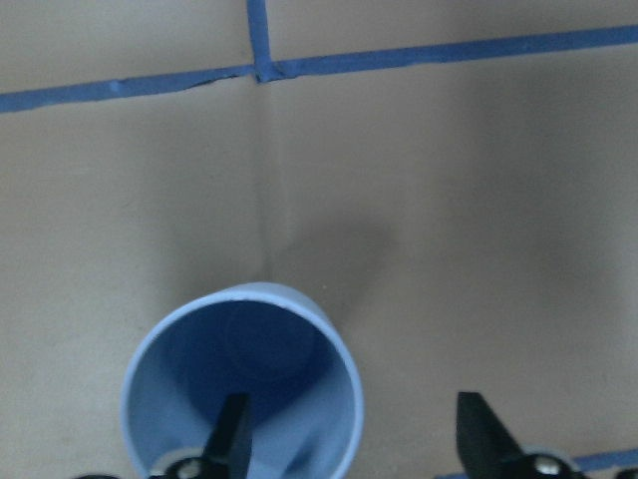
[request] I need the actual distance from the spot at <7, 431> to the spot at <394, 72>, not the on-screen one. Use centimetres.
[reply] 28.5 centimetres or so.
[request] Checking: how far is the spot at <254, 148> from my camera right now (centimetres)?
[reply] Close to 24.6 centimetres.
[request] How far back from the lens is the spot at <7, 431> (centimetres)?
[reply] The depth is 24.9 centimetres.
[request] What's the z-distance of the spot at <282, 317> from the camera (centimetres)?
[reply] Somewhere near 24.7 centimetres.
